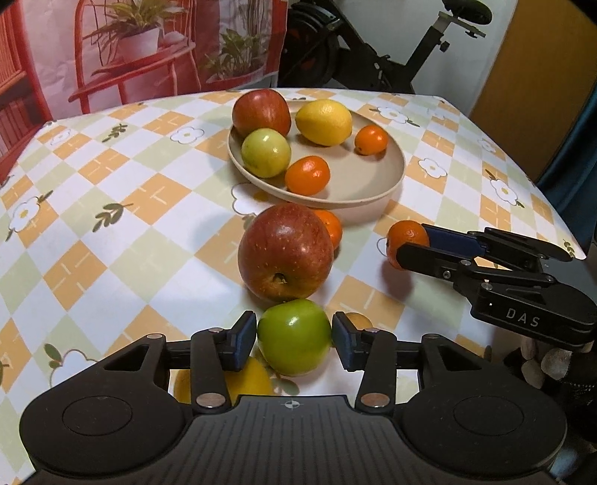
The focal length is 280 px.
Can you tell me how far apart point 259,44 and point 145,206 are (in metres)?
1.091

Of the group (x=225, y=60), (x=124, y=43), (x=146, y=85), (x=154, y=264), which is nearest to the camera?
(x=154, y=264)

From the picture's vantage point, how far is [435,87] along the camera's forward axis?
3.672ft

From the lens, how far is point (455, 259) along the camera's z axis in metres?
0.152

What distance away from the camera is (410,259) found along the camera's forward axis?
0.574 feet

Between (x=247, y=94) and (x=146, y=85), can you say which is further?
(x=146, y=85)

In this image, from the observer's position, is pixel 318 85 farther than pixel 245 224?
Yes

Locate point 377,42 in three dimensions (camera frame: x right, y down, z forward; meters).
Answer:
(0.441, -1.088, 1.094)

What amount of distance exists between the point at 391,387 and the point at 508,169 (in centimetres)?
52.0

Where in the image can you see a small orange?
[332, 228]

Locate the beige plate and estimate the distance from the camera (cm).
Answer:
[366,187], 28.5 cm

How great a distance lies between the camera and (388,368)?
0.248 ft

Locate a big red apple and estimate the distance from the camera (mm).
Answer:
(286, 252), 161 mm

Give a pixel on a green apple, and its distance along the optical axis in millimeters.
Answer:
[293, 345], 140 millimeters

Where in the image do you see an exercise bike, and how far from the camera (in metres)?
[370,52], 0.857 metres

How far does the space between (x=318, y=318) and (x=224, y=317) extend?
0.260ft

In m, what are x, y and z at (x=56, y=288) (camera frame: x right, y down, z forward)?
(-0.213, 0.032, 0.183)

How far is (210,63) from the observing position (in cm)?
82.7

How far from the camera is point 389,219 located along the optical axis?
0.268 m

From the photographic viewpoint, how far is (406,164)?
0.327 metres

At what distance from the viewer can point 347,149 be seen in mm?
320

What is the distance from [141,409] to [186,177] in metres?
0.260

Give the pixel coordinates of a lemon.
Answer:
(248, 377)
